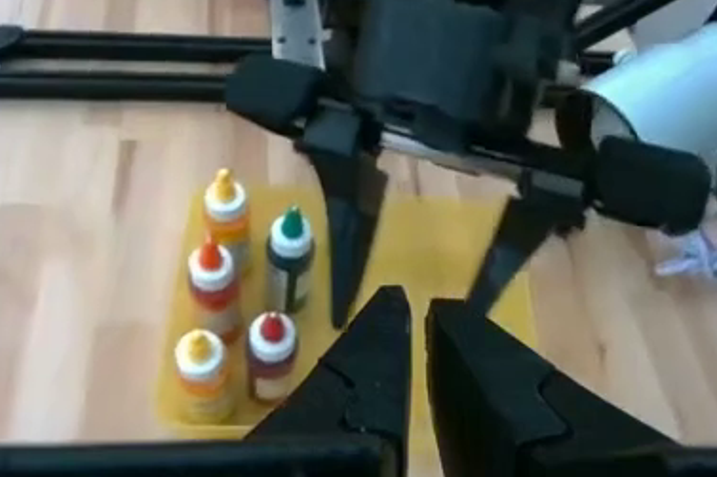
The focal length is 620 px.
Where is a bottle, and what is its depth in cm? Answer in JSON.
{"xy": [272, 329], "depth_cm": 36.8}
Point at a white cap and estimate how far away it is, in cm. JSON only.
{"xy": [196, 371], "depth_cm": 35.3}
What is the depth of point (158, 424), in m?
0.425
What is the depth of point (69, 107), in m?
0.569
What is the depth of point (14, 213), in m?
0.499
